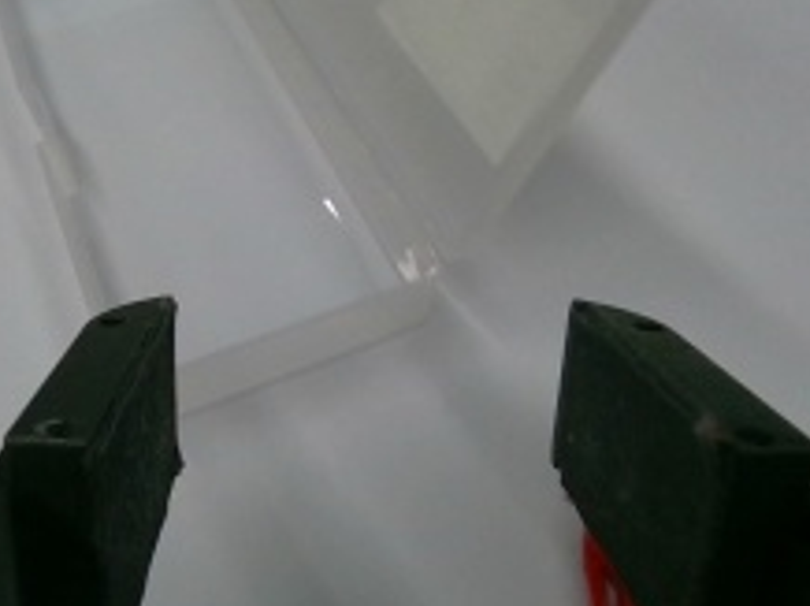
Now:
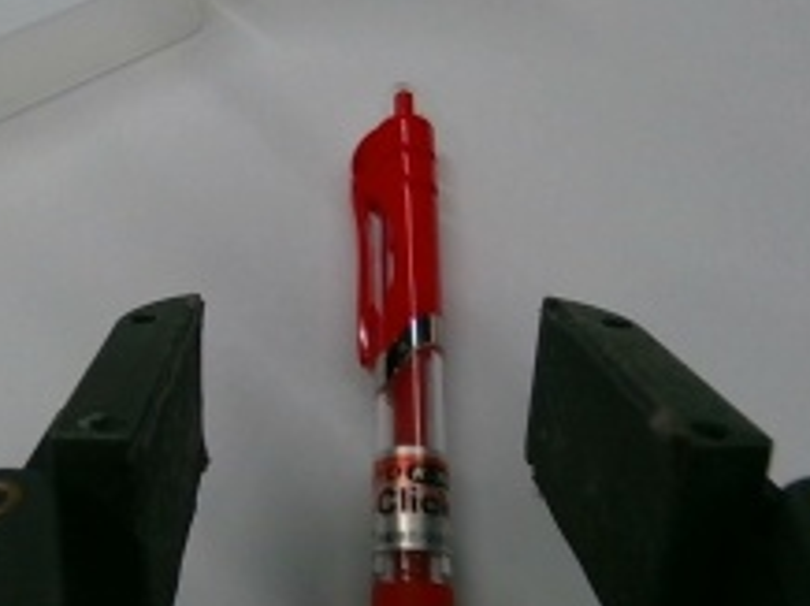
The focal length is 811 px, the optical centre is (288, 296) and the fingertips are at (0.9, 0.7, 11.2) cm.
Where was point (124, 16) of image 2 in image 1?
[363, 316]
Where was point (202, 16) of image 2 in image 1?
[433, 308]
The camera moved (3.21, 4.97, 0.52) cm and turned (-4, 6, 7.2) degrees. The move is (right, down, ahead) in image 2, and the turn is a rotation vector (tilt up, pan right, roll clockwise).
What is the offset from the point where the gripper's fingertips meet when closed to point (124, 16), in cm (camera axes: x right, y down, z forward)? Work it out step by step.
Same point in image 1: (363, 316)
Lens distortion: small
With the camera's turn undone = (363, 316) rotated by (4, -6, -7.2) degrees = (276, 255)
Parallax in y = 255 - 16 = 239 px
Pixels from centre = 255 - 296 = -41 px
Depth = (focal length × move down - pixels from centre × move ahead) / parallax = (811 × 4.97 - (-41) × 0.52) / 239 = (4030.67 - (-21.32)) / 239 = 4051.99 / 239 = 17.0 cm
Right of the camera = (x - centre x) × depth / focal length = (124 - 288) × 17.0 / 811 = -3.4 cm
Down from the camera = (y - centre y) × depth / focal length = (16 - 296) × 17.0 / 811 = -5.9 cm
From the fingertips = (right, down, depth) - fingertips = (-3.4, -5.9, 17.0) - (0.9, 0.7, 11.2) = (-4.3, -6.6, 5.8) cm
Would the fingertips close on that exact spot? no
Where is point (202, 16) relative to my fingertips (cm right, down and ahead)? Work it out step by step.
Same point in image 1: (433, 308)
Lens distortion: small
With the camera's turn undone = (433, 308) rotated by (4, -6, -7.2) degrees = (344, 239)
Parallax in y = 239 - 16 = 223 px
Pixels from centre = 239 - 296 = -57 px
Depth = (focal length × move down - pixels from centre × move ahead) / parallax = (811 × 4.97 - (-57) × 0.52) / 223 = (4030.67 - (-29.64)) / 223 = 4060.31 / 223 = 18.2 cm
Right of the camera = (x - centre x) × depth / focal length = (202 - 288) × 18.2 / 811 = -1.9 cm
Down from the camera = (y - centre y) × depth / focal length = (16 - 296) × 18.2 / 811 = -6.3 cm
From the fingertips = (right, down, depth) - fingertips = (-1.9, -6.3, 18.2) - (0.9, 0.7, 11.2) = (-2.8, -7.0, 7.0) cm
Would the fingertips close on that exact spot? no
